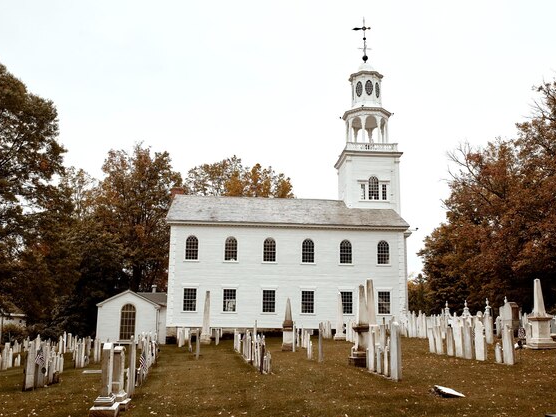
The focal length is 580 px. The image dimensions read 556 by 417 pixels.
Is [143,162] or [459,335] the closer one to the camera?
[459,335]

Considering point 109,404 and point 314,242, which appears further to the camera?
point 314,242

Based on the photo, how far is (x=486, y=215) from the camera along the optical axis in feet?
118

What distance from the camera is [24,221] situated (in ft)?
88.7

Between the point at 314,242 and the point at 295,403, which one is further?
the point at 314,242

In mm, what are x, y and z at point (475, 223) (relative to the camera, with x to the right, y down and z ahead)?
(14066, 1069, 41075)

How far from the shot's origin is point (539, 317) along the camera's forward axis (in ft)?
63.6

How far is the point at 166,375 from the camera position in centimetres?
1676

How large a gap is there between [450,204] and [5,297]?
29022mm

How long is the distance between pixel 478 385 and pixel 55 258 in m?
21.8

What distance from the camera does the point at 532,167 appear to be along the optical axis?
101 feet

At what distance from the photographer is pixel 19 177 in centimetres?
2764

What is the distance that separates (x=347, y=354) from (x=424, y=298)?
29.8 metres

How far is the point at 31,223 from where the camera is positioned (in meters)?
27.2

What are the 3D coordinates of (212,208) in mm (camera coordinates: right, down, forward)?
(-4246, 1, 37704)

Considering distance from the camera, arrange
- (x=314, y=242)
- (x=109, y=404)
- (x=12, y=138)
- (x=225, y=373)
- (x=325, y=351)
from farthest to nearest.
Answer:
(x=314, y=242)
(x=12, y=138)
(x=325, y=351)
(x=225, y=373)
(x=109, y=404)

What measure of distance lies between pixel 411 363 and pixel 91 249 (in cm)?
2904

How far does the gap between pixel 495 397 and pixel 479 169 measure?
1142 inches

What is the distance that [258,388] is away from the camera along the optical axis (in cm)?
1320

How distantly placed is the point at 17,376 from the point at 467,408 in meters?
14.1

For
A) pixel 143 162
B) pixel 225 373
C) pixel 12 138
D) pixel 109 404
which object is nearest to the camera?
pixel 109 404

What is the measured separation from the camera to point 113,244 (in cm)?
4196

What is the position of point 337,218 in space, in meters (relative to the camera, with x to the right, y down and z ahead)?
(3.92, 0.66, 38.16)
